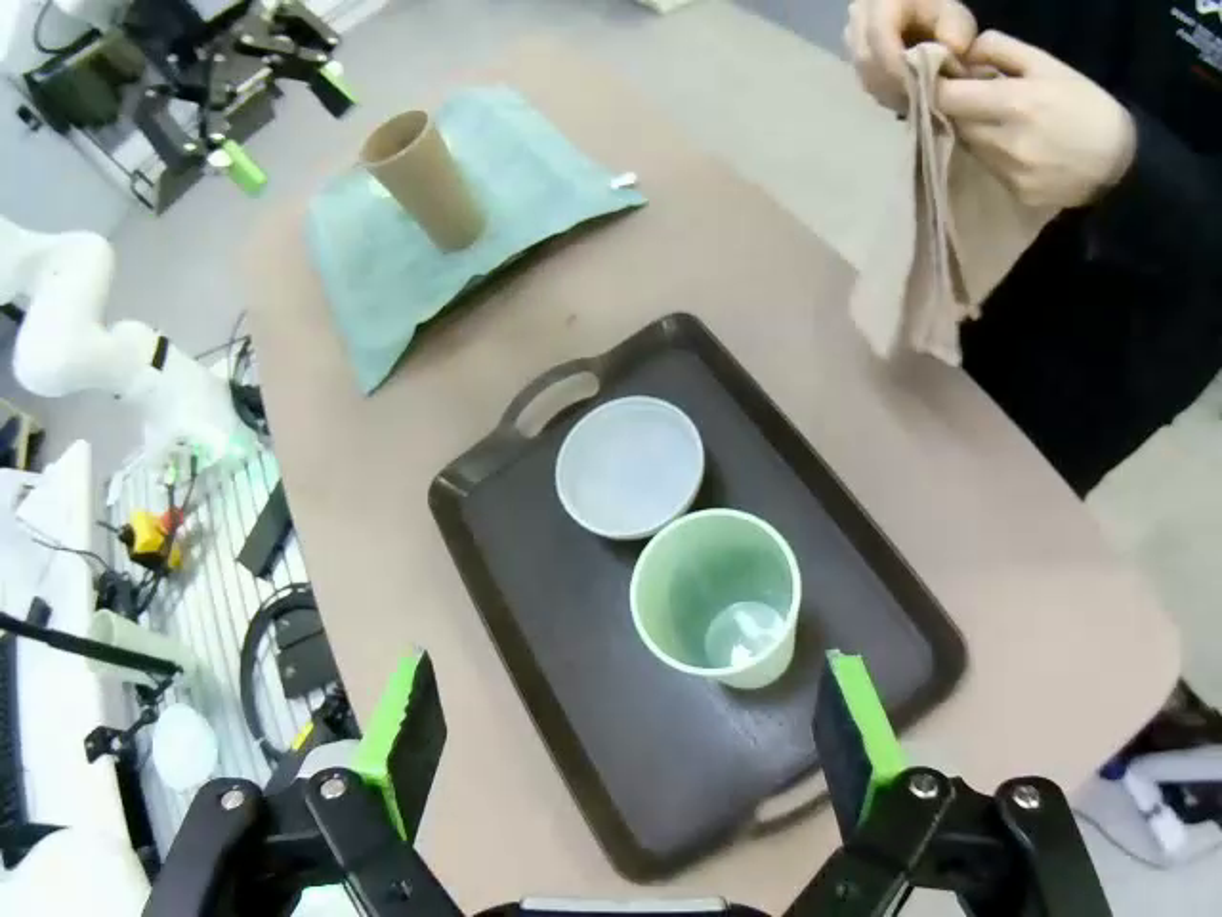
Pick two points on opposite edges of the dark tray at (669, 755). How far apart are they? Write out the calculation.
Real size ≈ 28.5 cm
Edges: (516, 684), (835, 478)
Apparent size = √((835 − 516)² + (684 − 478)²) = 380 px
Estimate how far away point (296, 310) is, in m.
0.820
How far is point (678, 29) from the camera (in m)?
2.287
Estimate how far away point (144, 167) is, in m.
3.196
